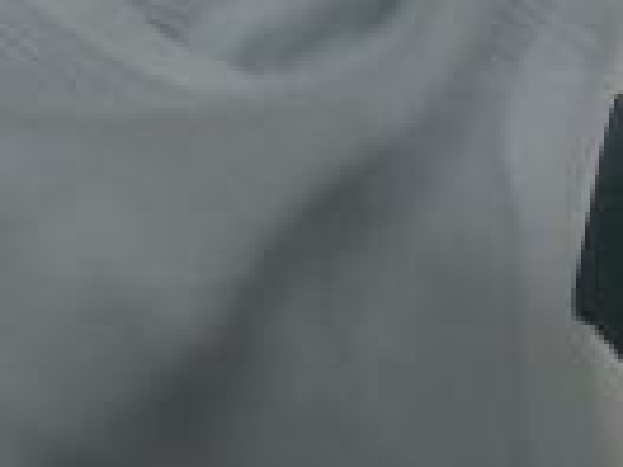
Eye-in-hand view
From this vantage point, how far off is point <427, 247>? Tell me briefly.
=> That's 181 millimetres.
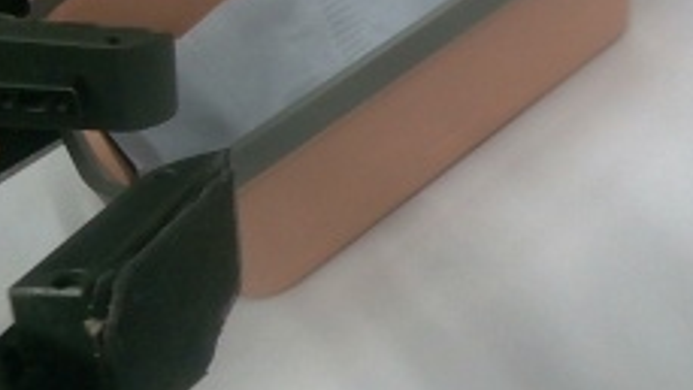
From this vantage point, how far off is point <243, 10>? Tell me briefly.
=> That's 332 millimetres.
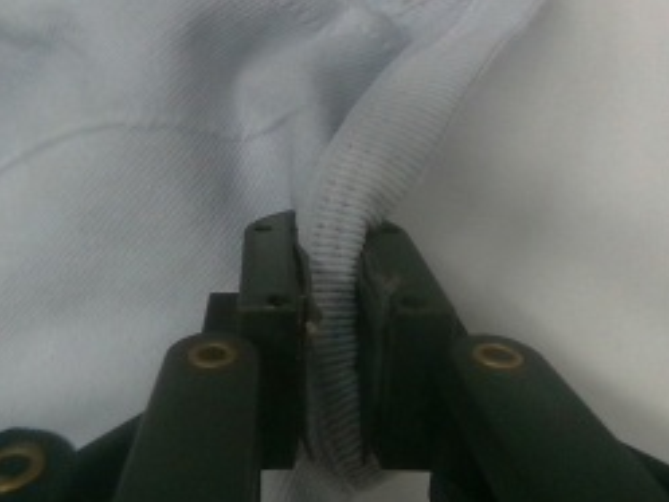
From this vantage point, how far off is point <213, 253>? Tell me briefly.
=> That's 130 millimetres.
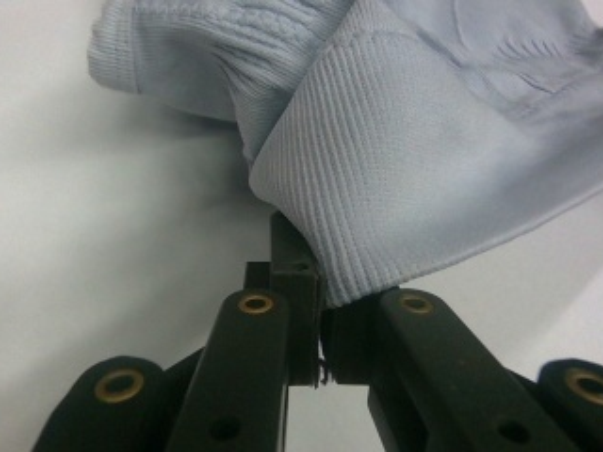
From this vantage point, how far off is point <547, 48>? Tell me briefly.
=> That's 212 millimetres.
